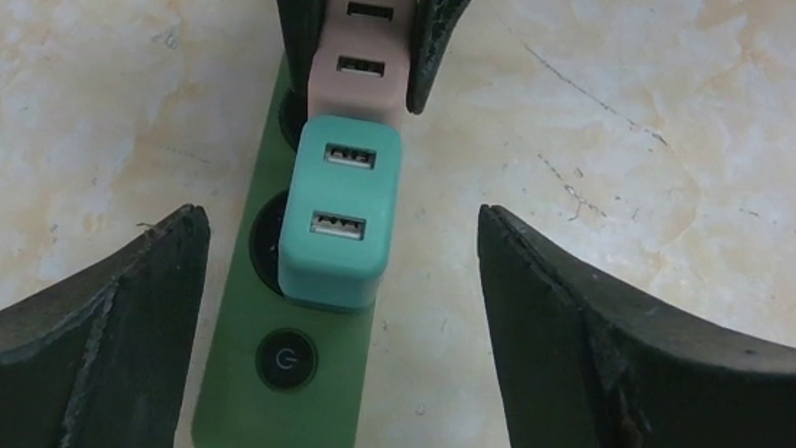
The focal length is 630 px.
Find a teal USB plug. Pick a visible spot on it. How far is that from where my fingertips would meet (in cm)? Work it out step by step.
Where the fingertips would meet: at (341, 223), depth ~ 14.9 cm
Teal USB plug: at (337, 229), depth ~ 14.6 cm
Forward = object depth - fingertip depth = 14.6 - 14.9 = -0.3 cm
Right of the fingertips ~ -0.1 cm
Down from the fingertips ~ 0.1 cm
Total distance = sqrt(forward**2 + right**2 + down**2) = sqrt((-0.3)**2 + (-0.1)**2 + 0.1**2) = 0.3 cm
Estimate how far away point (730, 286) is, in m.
0.211
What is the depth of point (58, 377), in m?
0.073
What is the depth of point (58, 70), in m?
0.261
